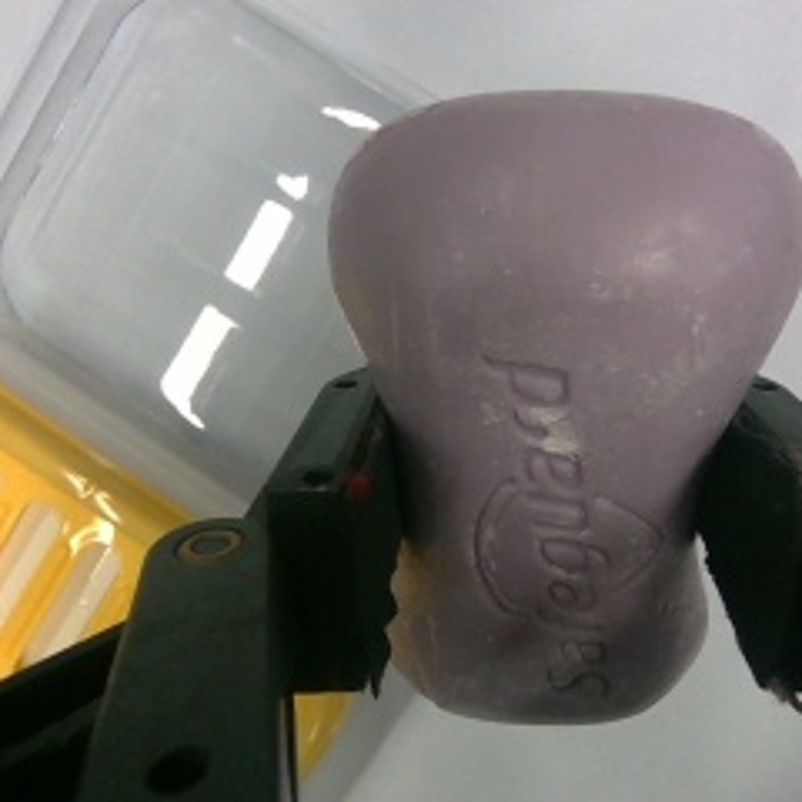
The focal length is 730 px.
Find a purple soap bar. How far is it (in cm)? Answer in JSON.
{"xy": [566, 225], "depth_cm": 6.4}
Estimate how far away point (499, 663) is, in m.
0.088
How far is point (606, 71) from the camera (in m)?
0.163
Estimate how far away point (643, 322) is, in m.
0.066
